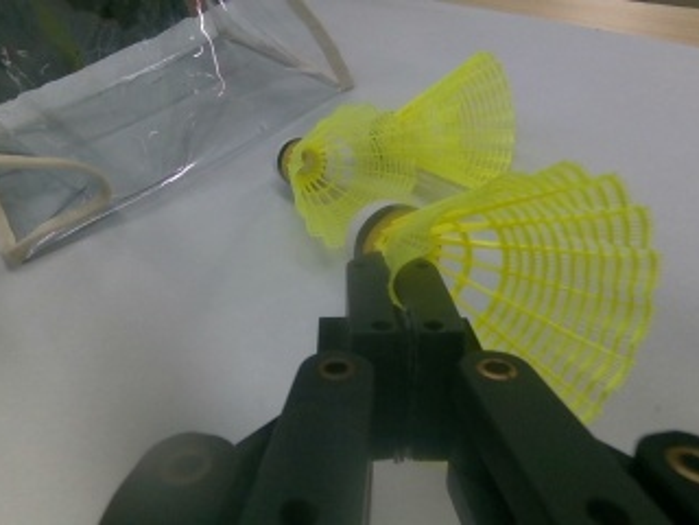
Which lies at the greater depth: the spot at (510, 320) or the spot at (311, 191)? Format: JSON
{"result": "spot at (311, 191)"}
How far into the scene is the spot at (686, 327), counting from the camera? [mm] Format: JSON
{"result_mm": 170}
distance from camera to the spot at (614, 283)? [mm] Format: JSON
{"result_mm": 126}
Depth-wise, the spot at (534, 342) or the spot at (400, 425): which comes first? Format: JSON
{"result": "spot at (400, 425)"}
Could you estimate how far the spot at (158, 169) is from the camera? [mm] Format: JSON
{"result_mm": 311}
